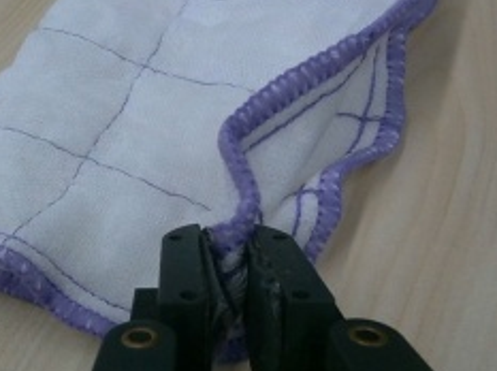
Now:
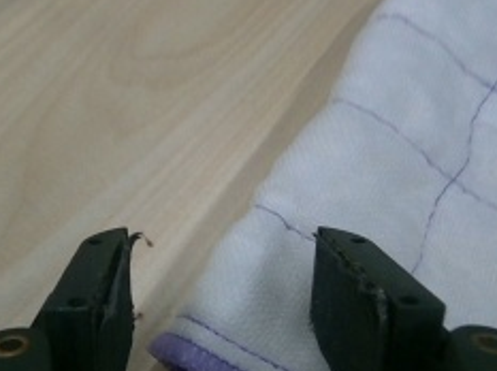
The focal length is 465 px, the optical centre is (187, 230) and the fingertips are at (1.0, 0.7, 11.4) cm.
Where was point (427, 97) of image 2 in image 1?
[112, 8]
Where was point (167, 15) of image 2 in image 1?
out of view
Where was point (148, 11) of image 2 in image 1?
out of view
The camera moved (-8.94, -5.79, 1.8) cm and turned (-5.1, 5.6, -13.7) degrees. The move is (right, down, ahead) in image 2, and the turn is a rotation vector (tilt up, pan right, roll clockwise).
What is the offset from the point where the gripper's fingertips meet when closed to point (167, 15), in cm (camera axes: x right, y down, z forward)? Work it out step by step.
Same point in image 1: out of view, so can't triangulate
Depth by eye ≈ 17.3 cm
Right of the camera = (x - centre x) · depth / focal length = (167 - 187) · 17.3 / 465 = -0.7 cm
Down from the camera = (y - centre y) · depth / focal length = (15 - 230) · 17.3 / 465 = -8.0 cm
From the fingertips = (right, down, depth) - fingertips = (-0.7, -8.0, 17.3) - (1.0, 0.7, 11.4) = (-1.7, -8.7, 5.9) cm
If I closed now, would that point be between the fingertips? no
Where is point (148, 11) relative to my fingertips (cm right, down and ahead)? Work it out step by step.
Same point in image 1: out of view, so can't triangulate
Depth by eye ≈ 17.4 cm
Right of the camera = (x - centre x) · depth / focal length = (148 - 187) · 17.4 / 465 = -1.5 cm
Down from the camera = (y - centre y) · depth / focal length = (11 - 230) · 17.4 / 465 = -8.2 cm
From the fingertips = (right, down, depth) - fingertips = (-1.5, -8.2, 17.4) - (1.0, 0.7, 11.4) = (-2.5, -8.9, 6.0) cm
If I closed now, would that point be between the fingertips? no
